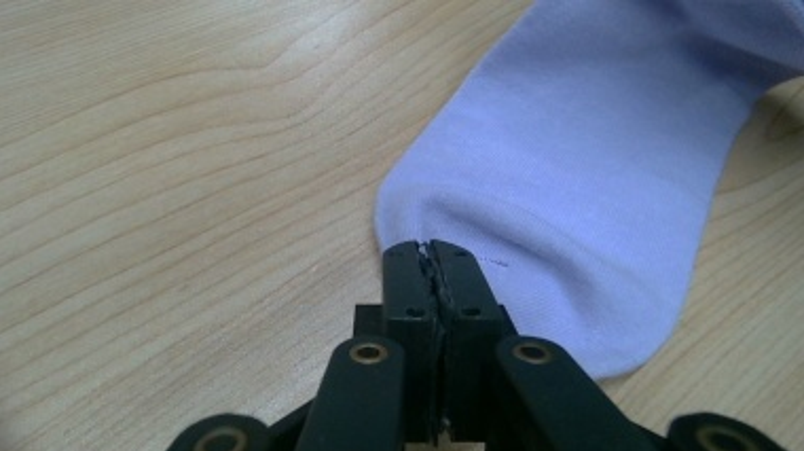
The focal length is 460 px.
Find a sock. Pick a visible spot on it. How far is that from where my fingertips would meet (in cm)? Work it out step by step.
Where the fingertips would meet: pixel (415, 284), depth ≈ 11.4 cm
Sock: pixel (555, 174), depth ≈ 12.2 cm
Forward = object depth − fingertip depth = 12.2 − 11.4 = 0.8 cm
Right of the fingertips ≈ 3.8 cm
Down from the fingertips ≈ -2.9 cm
Total distance = √(forward² + right² + down²) = √(0.8² + 3.8² + (-2.9)²) = 4.8 cm
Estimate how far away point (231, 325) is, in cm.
11.0
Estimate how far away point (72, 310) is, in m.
0.110
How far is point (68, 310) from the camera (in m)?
0.110
